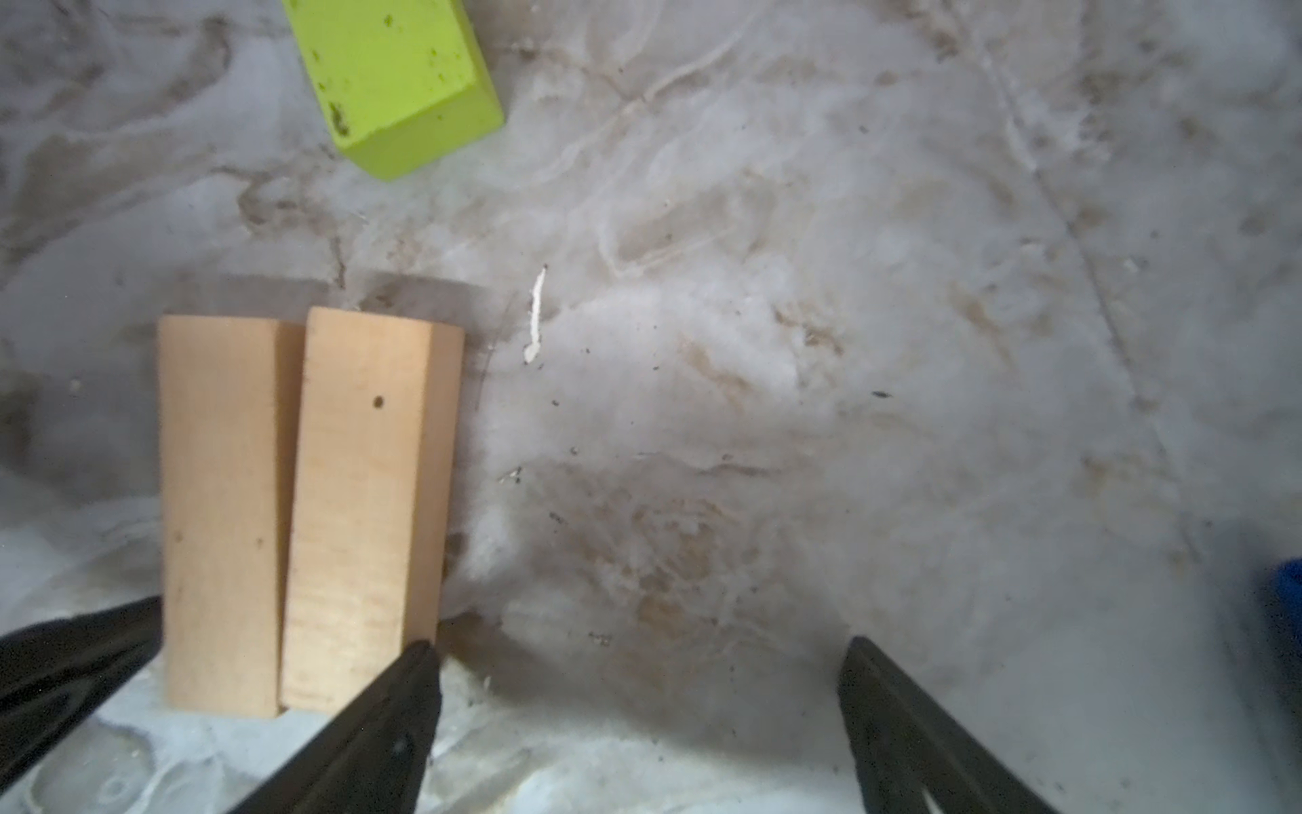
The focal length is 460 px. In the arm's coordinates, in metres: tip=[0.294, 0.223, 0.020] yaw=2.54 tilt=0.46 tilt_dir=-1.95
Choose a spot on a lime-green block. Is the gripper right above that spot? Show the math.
Lime-green block: pixel (390, 55)
Going straight down, the gripper lands at: (638, 648)
Offset right in the picture ≈ -0.042 m
Offset up in the picture ≈ 0.111 m
Picture right, in the arm's axes = (cos(yaw), sin(yaw)) = (cos(2.54), sin(2.54)) = (-0.824, 0.566)
Picture up, in the arm's axes = (-sin(yaw), cos(yaw)) = (-0.566, -0.824)
Move = offset right × picture right + offset up × picture up = -0.042 × (-0.824, 0.566) + 0.111 × (-0.566, -0.824) = (-0.028, -0.115) m
Goal = tip + move = (0.294, 0.223) + (-0.028, -0.115) = (0.266, 0.108) m
Length of the move = √((-0.028)² + (-0.115)²) = 0.118 m
Lined up (within 0.02 m)? 0.118 ≥ 0.02, so no
